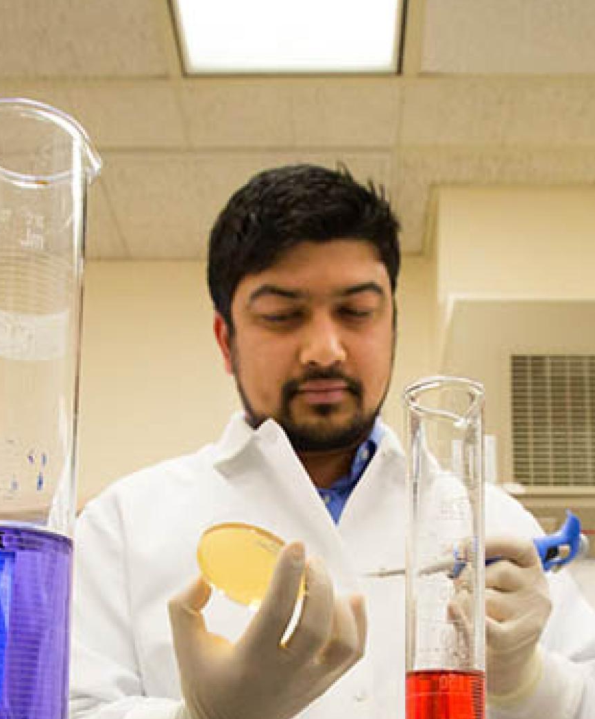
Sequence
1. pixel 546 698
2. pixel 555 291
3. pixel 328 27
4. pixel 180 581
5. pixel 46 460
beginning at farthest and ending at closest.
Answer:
pixel 555 291
pixel 328 27
pixel 180 581
pixel 546 698
pixel 46 460

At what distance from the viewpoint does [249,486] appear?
63.1 inches

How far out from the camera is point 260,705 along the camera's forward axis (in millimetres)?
927

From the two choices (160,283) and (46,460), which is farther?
(160,283)

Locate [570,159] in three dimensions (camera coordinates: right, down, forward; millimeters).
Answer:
(734, -539, 3096)

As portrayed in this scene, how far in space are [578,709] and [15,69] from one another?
2.06m

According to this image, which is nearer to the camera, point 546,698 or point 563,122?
point 546,698

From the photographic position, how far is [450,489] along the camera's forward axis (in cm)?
72

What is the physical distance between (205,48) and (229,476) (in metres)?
1.34

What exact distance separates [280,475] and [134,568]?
8.9 inches

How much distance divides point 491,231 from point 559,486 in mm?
1039

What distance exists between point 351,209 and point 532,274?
1.66 metres

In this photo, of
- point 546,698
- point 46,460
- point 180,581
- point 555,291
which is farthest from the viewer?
point 555,291

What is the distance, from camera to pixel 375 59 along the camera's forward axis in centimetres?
268

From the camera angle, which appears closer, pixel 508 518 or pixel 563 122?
pixel 508 518

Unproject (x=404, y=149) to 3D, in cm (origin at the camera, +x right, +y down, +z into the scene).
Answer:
(28, -55, 304)

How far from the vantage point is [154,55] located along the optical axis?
104 inches

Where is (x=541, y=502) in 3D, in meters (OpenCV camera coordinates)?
(0.51, 0.30, 2.40)

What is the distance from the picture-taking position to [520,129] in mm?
2940

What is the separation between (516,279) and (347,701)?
200 centimetres

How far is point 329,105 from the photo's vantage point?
2836mm

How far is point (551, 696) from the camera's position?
1.16 meters

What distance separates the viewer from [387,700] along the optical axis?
133 cm
